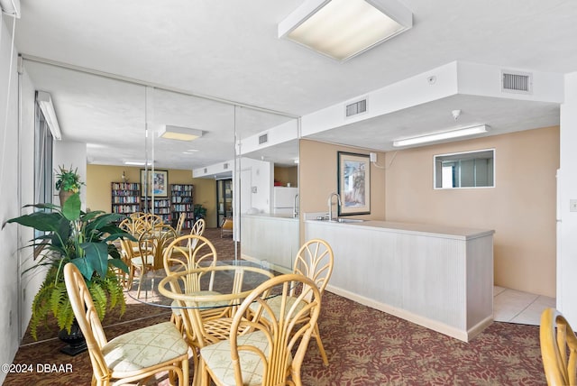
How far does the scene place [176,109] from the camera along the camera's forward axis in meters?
3.36

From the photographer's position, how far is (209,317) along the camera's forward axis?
2.17 m

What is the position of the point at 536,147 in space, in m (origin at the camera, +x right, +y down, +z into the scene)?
(3.24, -0.59, 3.75)

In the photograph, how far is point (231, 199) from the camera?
12.4 ft

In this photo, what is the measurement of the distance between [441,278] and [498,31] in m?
2.10

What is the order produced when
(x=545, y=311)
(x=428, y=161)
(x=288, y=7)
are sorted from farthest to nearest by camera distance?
(x=428, y=161) > (x=288, y=7) > (x=545, y=311)

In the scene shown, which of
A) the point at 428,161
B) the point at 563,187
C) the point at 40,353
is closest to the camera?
the point at 40,353

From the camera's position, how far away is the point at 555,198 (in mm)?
3584

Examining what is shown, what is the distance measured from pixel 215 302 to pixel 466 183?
431 cm

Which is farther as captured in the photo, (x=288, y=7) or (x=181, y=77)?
(x=181, y=77)

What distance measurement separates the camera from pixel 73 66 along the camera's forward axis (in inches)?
102

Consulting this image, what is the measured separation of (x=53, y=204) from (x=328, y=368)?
8.78ft

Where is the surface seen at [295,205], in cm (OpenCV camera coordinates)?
(10, 18, 430)

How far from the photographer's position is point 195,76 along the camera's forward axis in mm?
2828

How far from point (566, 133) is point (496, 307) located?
6.61 feet

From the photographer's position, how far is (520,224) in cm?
390

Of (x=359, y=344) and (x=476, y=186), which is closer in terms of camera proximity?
(x=359, y=344)

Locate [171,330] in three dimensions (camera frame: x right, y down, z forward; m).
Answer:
(-0.73, 0.86, 1.80)

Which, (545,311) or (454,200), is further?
(454,200)

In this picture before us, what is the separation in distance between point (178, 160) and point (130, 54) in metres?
1.25

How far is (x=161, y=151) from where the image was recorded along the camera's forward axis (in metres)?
3.21

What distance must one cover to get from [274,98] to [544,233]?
3.84 metres

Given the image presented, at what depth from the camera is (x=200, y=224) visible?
138 inches
